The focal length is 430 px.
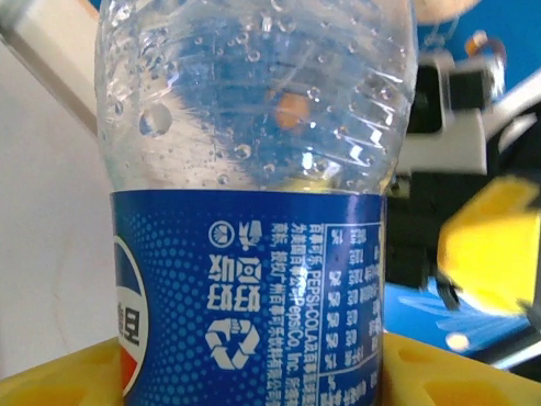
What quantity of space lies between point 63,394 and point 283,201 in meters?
0.05

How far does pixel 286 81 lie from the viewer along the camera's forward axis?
6.7 cm

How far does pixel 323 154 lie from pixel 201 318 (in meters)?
0.03

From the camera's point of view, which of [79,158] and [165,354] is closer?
[165,354]

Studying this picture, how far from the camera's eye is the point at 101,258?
56.0 cm

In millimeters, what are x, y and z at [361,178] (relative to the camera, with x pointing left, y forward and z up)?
(-15, 71, 4)

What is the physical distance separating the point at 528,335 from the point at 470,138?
57.3 cm

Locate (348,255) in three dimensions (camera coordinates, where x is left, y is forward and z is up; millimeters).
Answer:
(-12, 67, -8)

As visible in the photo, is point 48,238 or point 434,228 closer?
point 434,228

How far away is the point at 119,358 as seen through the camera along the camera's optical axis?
7.8 cm

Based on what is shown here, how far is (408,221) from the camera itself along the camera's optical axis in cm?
24.5

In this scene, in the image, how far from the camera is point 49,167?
58.8cm

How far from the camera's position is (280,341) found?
0.200 ft

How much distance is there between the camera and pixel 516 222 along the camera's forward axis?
15.6 centimetres

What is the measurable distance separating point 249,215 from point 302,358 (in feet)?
0.07

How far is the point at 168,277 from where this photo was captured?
6.2 cm

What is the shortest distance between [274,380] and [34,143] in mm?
640

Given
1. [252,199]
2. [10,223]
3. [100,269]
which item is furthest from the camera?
[100,269]

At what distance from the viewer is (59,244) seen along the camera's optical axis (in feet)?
1.71

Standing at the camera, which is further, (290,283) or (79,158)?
(79,158)

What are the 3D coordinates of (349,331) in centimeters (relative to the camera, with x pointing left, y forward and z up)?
(-1.2, 6.7, -2.0)

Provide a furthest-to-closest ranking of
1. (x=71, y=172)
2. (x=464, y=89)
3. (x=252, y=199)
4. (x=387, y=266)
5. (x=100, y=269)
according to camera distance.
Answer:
(x=71, y=172) > (x=100, y=269) > (x=387, y=266) > (x=464, y=89) > (x=252, y=199)

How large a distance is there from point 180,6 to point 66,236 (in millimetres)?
533
